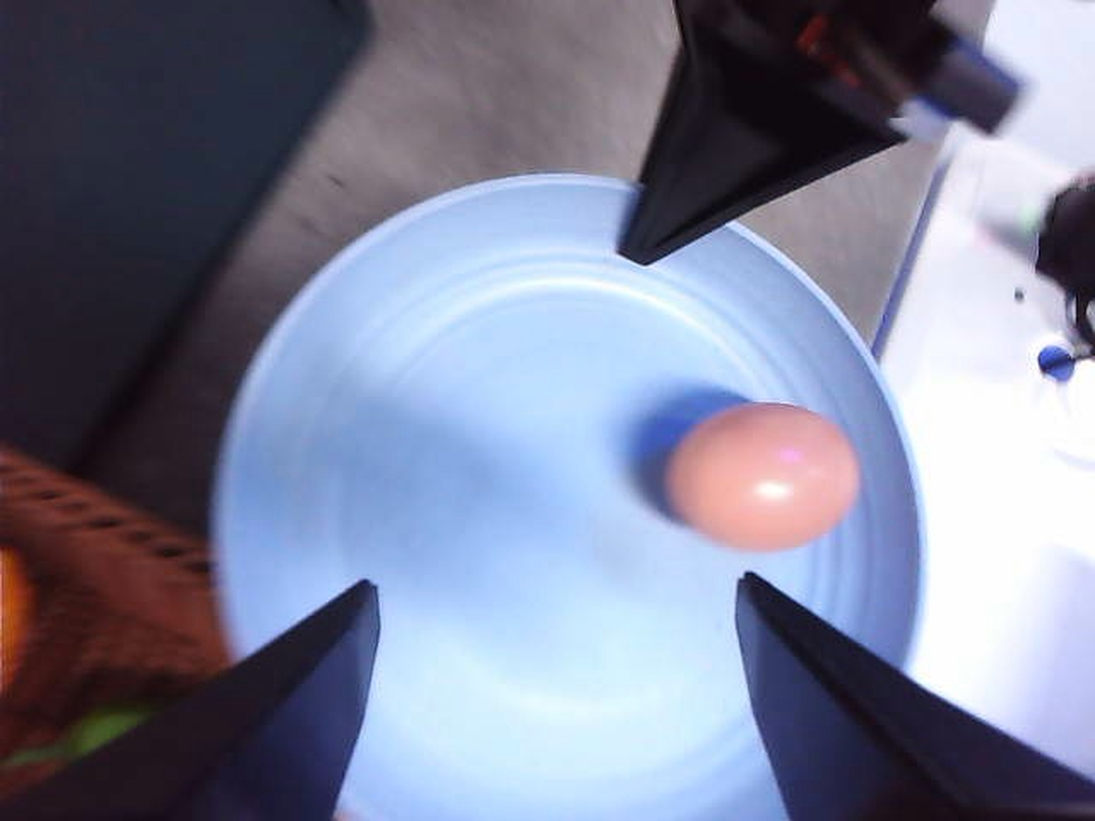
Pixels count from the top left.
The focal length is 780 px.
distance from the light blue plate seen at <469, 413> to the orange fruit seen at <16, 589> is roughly one hundred seventy-three millimetres
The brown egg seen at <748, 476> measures fifty-one millimetres across.
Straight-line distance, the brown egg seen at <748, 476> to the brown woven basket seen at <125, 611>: two hundred thirty-eight millimetres.
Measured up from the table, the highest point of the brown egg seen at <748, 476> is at one hundred forty-five millimetres.
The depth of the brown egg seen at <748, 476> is two hundred two millimetres.
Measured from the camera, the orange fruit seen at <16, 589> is two hundred sixty-seven millimetres away.
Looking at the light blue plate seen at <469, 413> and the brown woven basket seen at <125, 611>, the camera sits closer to the light blue plate.
